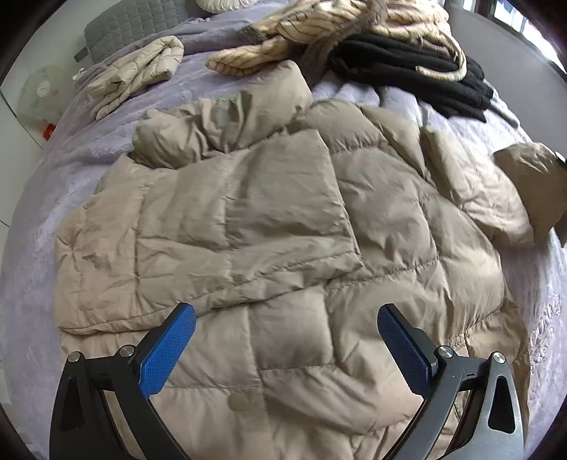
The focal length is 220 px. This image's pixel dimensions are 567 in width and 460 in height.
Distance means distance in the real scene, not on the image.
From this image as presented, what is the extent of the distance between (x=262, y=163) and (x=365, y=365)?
0.173 metres

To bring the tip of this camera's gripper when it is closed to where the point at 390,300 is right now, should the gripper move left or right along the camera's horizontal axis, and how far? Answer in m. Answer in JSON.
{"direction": "right", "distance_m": 0.073}

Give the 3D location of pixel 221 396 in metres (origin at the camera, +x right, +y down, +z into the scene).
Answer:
(-0.044, 0.108, 0.120)

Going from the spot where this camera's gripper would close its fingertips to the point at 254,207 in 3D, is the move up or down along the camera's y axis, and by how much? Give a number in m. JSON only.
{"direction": "up", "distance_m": 0.060}

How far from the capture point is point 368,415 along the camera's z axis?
10.2 centimetres

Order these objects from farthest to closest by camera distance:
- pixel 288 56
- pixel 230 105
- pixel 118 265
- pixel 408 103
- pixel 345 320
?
pixel 288 56 → pixel 408 103 → pixel 230 105 → pixel 118 265 → pixel 345 320

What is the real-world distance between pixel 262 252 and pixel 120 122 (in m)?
0.488

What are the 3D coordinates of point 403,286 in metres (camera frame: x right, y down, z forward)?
(0.084, 0.032, 0.138)

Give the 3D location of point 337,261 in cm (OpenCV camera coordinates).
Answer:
(3.6, 1.4, 15.2)

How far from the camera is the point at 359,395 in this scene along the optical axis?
111mm

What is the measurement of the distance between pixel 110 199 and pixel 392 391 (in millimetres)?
322

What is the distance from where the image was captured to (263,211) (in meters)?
0.162

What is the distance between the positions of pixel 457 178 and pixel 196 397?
29.2cm

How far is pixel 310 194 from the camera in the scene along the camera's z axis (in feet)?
0.525

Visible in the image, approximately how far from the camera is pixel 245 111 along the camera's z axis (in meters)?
0.199

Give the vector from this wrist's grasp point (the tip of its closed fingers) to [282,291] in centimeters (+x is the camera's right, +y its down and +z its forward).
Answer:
(-0.2, 0.0, 1.9)

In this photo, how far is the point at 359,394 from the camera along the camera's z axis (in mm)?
111

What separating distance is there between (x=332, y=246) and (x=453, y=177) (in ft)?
0.468

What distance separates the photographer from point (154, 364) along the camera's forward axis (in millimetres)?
61

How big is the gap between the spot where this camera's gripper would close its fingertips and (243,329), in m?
0.040

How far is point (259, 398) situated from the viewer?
0.119 m

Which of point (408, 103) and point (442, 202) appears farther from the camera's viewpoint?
point (408, 103)

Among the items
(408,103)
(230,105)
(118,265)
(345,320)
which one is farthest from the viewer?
(408,103)

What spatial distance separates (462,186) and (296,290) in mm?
184

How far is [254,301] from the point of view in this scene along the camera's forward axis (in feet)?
0.490

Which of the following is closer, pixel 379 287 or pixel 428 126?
pixel 379 287

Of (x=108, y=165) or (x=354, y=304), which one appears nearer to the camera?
(x=354, y=304)
